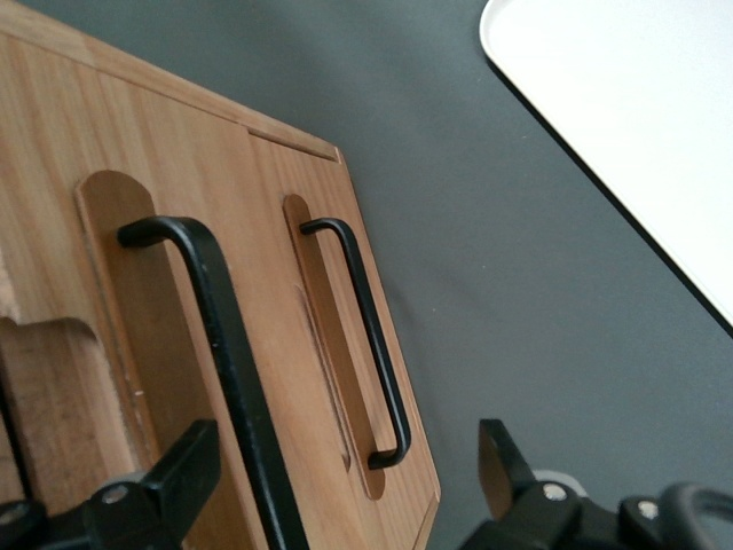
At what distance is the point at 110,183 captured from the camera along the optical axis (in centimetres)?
15.9

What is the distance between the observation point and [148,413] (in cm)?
14.5

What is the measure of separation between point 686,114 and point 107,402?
381 millimetres

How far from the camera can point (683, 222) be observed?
317mm

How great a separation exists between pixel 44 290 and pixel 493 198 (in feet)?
1.025

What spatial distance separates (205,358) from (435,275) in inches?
9.64

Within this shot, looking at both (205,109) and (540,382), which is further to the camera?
(540,382)

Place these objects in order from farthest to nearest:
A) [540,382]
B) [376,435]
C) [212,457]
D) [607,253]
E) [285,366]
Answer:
[540,382]
[607,253]
[376,435]
[285,366]
[212,457]

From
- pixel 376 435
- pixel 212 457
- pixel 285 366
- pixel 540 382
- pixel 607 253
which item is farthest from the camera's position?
pixel 540 382

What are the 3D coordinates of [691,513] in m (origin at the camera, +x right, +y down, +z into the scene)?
(0.065, 0.048, 0.088)

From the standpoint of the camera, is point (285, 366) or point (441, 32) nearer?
point (285, 366)

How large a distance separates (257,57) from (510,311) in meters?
0.326

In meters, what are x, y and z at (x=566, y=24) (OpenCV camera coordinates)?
(0.145, -0.187, 0.325)

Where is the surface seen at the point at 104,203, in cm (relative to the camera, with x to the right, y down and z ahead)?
(-9.4, -2.5, 15.4)

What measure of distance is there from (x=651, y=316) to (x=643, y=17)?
216 mm

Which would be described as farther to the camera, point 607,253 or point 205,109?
point 607,253

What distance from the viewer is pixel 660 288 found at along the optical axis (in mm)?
330

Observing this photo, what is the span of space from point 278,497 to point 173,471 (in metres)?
0.048

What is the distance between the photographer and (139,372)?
0.147 m

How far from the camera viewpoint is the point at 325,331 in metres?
0.277

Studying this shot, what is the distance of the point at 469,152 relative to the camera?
1.192 feet

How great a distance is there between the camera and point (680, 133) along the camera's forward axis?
310 millimetres

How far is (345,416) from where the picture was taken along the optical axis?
272mm
